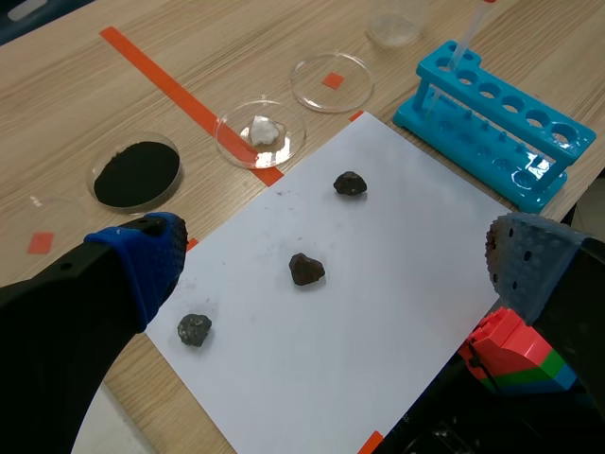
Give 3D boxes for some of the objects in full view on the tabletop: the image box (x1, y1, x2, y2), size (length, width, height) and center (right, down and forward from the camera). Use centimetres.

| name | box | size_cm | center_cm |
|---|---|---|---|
| blue test tube rack | [393, 41, 596, 213] | [15.5, 10.3, 7.3] | [18.2, -10.2, 33.6] |

